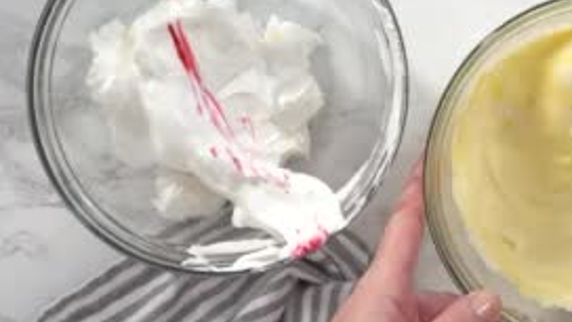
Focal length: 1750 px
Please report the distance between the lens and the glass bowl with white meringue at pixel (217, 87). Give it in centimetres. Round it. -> 102
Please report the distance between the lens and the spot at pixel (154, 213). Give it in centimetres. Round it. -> 105
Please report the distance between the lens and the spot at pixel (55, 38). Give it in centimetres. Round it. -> 103
